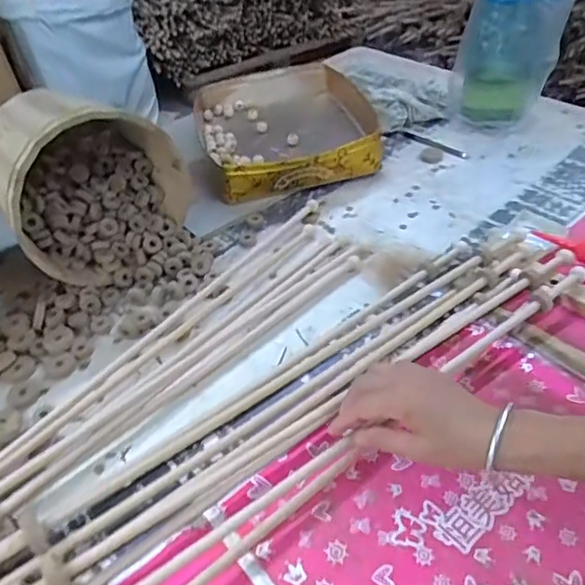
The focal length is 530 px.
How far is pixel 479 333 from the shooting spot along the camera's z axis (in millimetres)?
592

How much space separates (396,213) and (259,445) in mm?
424

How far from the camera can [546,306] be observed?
22.32 inches

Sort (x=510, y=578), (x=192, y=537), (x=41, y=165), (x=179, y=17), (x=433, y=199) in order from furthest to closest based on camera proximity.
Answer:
1. (x=179, y=17)
2. (x=433, y=199)
3. (x=41, y=165)
4. (x=192, y=537)
5. (x=510, y=578)

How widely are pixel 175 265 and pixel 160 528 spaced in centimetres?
35.9

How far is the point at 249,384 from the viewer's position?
1.902 feet

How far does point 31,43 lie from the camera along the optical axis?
2016 mm

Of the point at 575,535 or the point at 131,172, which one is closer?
the point at 575,535

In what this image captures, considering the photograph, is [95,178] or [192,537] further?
[95,178]

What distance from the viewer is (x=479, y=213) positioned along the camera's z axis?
75.7 cm

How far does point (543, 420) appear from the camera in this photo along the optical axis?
1.324 feet

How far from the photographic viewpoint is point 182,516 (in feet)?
1.545

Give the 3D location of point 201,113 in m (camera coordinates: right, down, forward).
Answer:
(-0.181, -0.354, 1.043)

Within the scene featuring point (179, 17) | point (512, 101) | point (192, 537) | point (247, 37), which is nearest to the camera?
point (192, 537)

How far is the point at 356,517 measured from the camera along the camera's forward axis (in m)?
0.456

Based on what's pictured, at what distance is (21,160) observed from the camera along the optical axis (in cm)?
59.0

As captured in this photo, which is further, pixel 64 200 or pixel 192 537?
pixel 64 200

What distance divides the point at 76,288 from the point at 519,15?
29.42 inches

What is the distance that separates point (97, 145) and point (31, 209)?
0.135 meters

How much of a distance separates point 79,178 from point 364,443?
54.0 cm

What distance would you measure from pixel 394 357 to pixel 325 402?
103 millimetres

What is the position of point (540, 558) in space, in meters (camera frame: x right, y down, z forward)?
(0.196, 0.210, 0.417)

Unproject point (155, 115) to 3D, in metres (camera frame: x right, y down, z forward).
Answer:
(-0.646, -0.833, 2.478)
